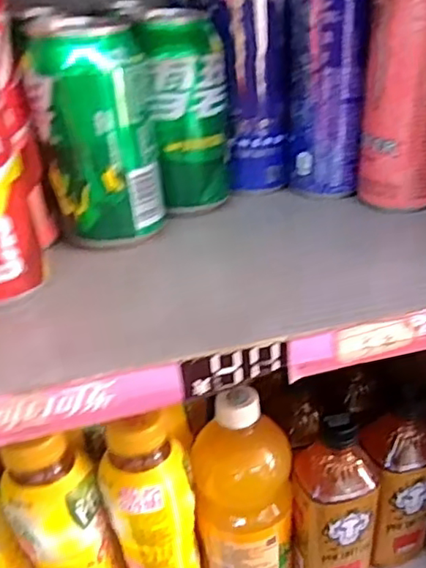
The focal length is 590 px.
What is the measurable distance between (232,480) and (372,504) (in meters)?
0.117

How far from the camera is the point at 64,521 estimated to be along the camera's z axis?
0.389 metres

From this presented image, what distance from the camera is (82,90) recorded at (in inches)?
13.83

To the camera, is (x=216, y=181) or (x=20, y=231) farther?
(x=216, y=181)

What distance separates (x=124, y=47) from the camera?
1.140ft

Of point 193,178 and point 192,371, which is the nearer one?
point 192,371

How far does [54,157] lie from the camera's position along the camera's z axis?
1.191ft

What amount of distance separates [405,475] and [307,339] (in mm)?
227

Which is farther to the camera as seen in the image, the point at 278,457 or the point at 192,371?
the point at 278,457

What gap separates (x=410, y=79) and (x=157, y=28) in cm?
15.3

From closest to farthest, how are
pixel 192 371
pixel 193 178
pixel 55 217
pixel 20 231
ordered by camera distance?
pixel 192 371
pixel 20 231
pixel 55 217
pixel 193 178

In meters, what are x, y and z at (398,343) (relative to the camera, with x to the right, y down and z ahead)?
(0.099, 0.033, 0.302)

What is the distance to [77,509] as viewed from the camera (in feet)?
1.288

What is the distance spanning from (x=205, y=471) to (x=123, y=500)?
6.5cm

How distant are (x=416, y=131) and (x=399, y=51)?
0.047m

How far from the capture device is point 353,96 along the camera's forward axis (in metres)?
0.420

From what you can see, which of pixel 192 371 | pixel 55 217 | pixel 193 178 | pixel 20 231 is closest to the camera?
pixel 192 371

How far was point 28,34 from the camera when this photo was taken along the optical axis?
34.5cm

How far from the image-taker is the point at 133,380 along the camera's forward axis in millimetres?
274

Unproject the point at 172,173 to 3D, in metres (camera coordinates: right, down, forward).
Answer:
(-0.024, -0.069, 0.419)

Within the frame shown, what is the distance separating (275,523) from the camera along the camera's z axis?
17.32 inches

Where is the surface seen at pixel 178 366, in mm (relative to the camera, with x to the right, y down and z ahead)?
(-16, 40, 275)

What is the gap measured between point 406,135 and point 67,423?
276 millimetres
